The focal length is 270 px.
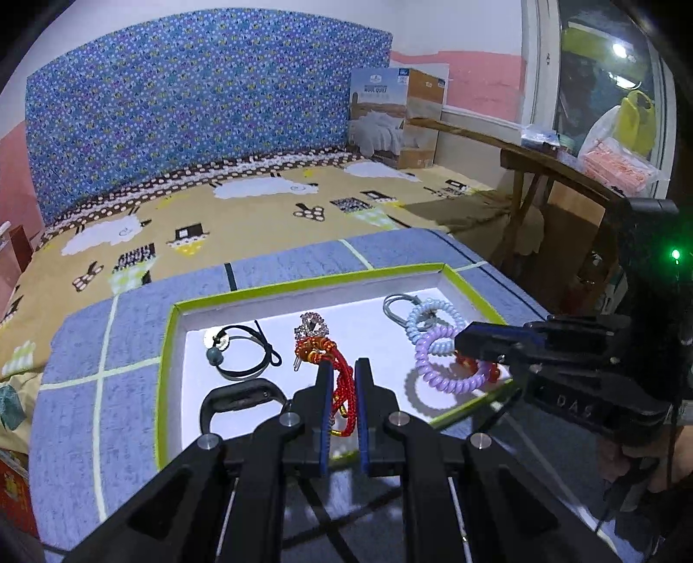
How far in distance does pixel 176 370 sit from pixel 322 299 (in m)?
0.147

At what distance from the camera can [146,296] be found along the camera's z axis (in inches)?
9.80

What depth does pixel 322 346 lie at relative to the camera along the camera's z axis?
0.140 metres

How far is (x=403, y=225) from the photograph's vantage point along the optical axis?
0.596 metres

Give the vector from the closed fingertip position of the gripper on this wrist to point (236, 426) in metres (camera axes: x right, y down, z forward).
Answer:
(-0.071, 0.052, 0.025)

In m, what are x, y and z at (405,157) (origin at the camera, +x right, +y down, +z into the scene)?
(0.294, -0.662, 1.108)

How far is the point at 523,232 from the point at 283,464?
1083mm

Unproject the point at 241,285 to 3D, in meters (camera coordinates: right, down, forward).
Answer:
(-0.109, -0.014, 0.274)

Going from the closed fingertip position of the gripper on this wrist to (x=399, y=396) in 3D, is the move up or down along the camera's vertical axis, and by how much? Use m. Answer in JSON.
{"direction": "down", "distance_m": 0.039}

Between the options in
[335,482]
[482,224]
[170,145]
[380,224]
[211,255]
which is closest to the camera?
[335,482]

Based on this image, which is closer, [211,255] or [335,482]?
[335,482]

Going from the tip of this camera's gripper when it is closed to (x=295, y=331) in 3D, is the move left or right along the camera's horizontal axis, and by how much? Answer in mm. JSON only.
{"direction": "left", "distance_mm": 41}

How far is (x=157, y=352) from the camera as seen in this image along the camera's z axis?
0.644 ft

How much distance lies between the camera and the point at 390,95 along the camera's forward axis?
37.30 inches

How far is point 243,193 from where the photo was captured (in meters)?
0.749

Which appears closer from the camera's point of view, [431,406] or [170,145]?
[431,406]

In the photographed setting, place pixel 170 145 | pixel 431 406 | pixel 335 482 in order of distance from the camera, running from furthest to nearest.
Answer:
pixel 170 145 → pixel 431 406 → pixel 335 482

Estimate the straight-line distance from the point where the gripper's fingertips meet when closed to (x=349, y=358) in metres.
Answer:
0.083

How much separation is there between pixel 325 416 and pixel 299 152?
138.5 centimetres

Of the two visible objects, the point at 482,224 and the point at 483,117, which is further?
the point at 483,117

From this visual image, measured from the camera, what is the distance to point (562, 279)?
2.954 ft

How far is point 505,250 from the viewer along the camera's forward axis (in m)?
0.747

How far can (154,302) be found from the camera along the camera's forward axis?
243 millimetres

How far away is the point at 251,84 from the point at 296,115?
298 mm

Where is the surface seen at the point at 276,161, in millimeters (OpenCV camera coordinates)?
(-301, -622, 1075)

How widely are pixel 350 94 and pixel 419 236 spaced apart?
1225 mm

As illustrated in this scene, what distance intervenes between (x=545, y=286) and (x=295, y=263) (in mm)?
1200
